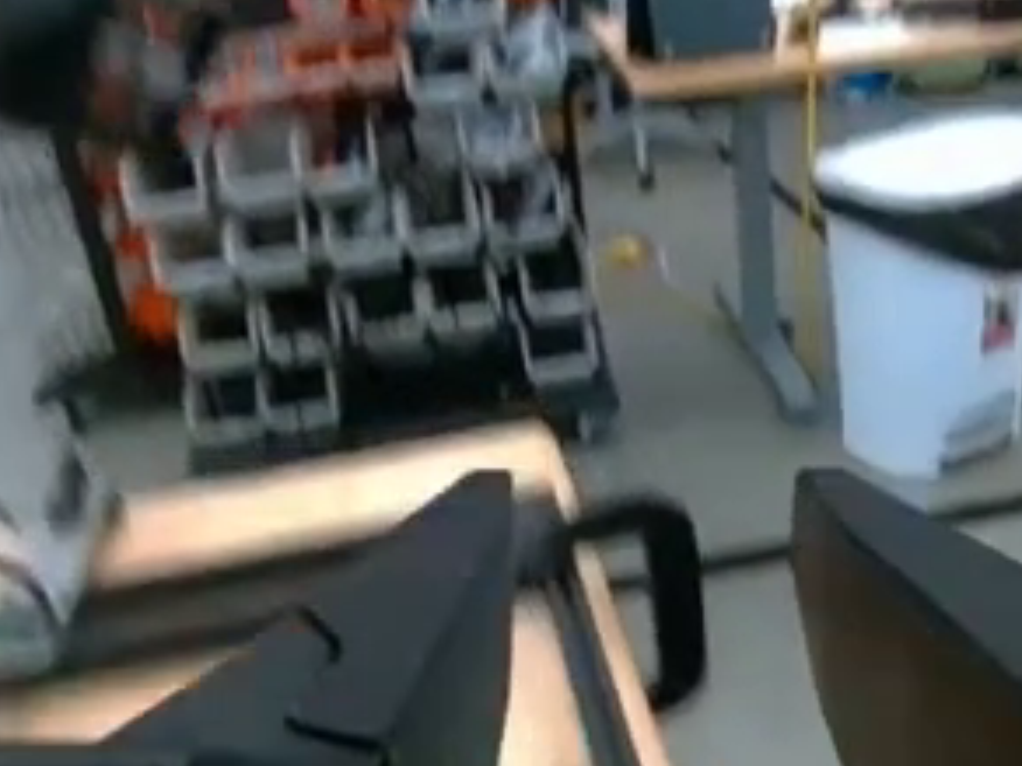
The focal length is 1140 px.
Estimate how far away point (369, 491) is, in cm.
75.8
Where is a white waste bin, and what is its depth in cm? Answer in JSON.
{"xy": [936, 190], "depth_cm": 193.9}
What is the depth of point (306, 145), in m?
2.228
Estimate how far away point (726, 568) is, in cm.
200.9
